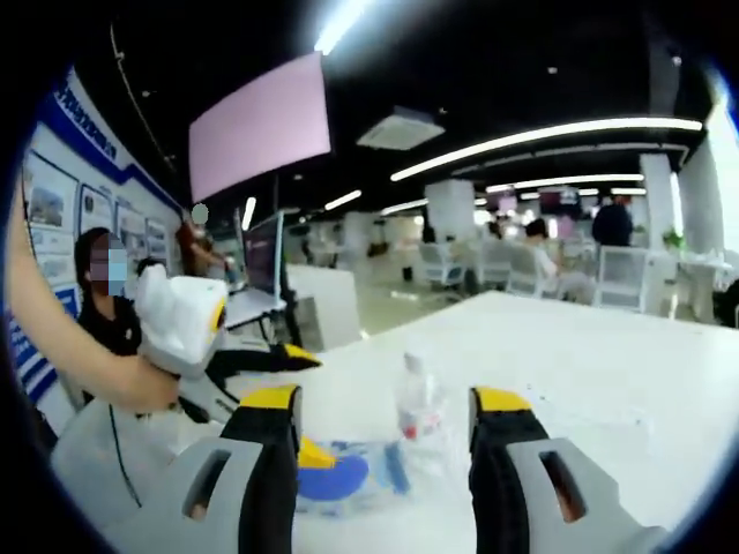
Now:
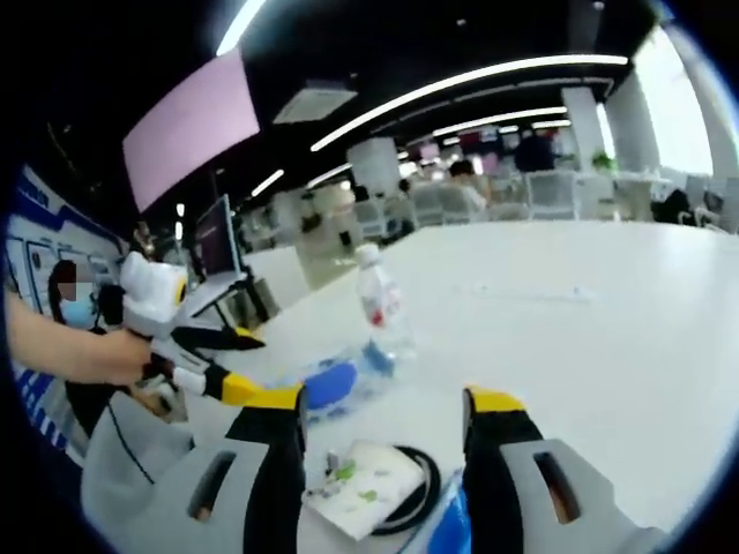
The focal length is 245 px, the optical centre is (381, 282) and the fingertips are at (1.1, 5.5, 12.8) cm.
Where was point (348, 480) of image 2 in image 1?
out of view
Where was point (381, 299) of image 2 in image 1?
[419, 417]
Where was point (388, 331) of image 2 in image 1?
[418, 444]
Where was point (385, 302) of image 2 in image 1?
[422, 421]
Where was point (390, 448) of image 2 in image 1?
out of view
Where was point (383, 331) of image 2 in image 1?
[413, 444]
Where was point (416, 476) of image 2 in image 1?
out of view
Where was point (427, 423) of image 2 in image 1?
out of view
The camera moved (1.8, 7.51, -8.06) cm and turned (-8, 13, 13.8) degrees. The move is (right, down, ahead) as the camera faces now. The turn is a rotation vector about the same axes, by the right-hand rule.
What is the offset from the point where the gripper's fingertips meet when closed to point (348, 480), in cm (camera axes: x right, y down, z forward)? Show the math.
In image 1: out of view, so can't triangulate
Depth: about 13.7 cm
Right of the camera: about -2.5 cm
Down from the camera: about 14.9 cm
From the fingertips = (right, down, depth) - fingertips = (-2.5, 14.9, 13.7) - (1.1, 5.5, 12.8) = (-3.6, 9.4, 0.9) cm
Between the fingers? no
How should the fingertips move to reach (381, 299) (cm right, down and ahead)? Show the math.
In image 1: (419, 417)
Lens distortion: too large to triangulate
Depth: about 33.1 cm
Right of the camera = (x - centre x) * depth / focal length = (381 - 381) * 33.1 / 245 = 0.0 cm
Down from the camera = (y - centre y) * depth / focal length = (299 - 282) * 33.1 / 245 = 2.3 cm
From the fingertips = (right, down, depth) - fingertips = (0.0, 2.3, 33.1) - (1.1, 5.5, 12.8) = (-1.1, -3.2, 20.3) cm
Between the fingers? no
